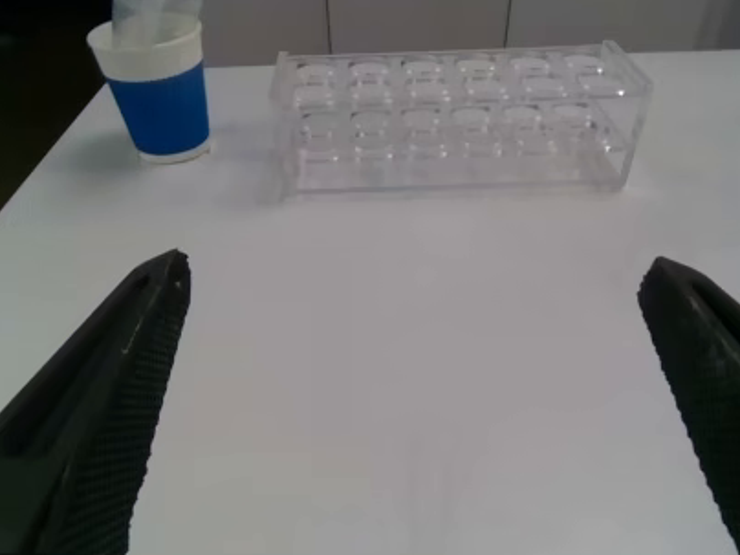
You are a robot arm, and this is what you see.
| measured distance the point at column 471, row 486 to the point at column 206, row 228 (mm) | 241 |
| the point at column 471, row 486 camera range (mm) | 245 |
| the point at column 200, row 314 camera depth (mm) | 327 |
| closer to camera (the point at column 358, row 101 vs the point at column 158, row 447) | point at column 158, row 447 |
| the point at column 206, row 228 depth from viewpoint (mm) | 390 |
